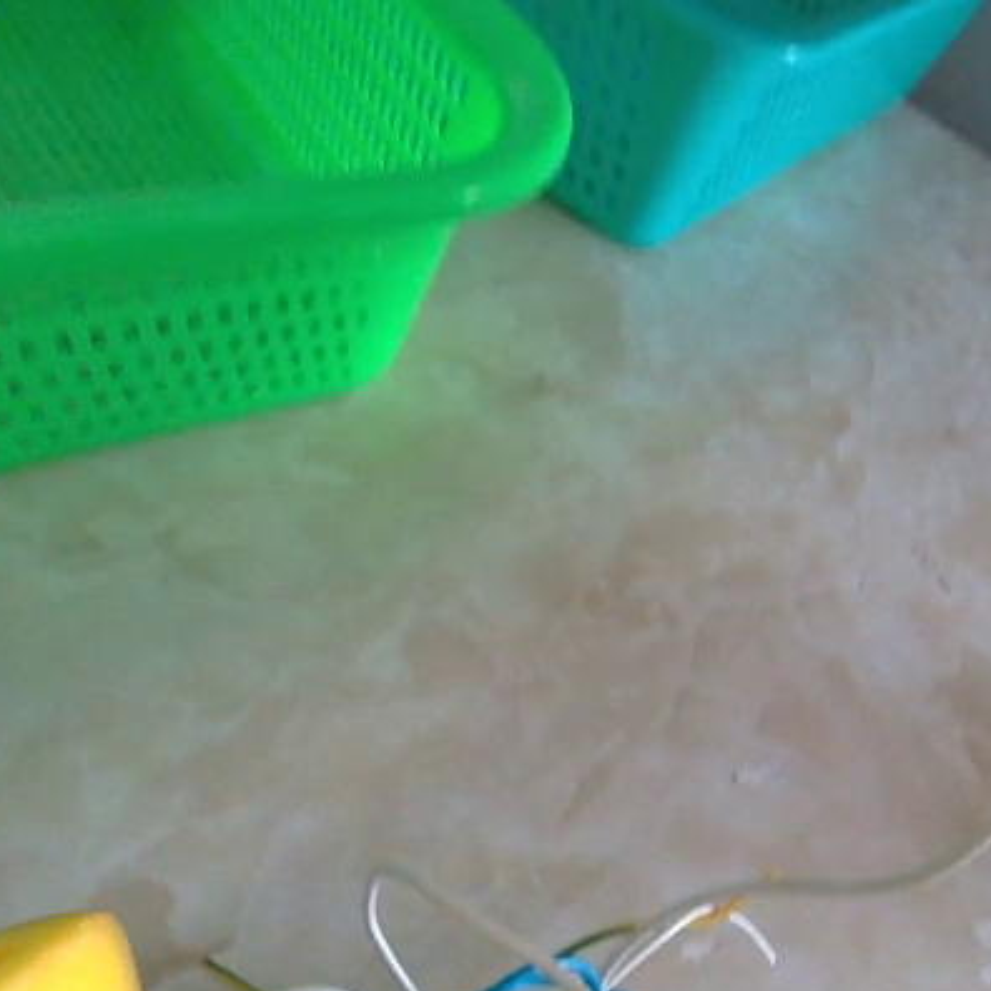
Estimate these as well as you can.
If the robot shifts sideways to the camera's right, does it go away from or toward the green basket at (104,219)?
away from
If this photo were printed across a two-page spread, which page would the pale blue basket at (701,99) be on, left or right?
right
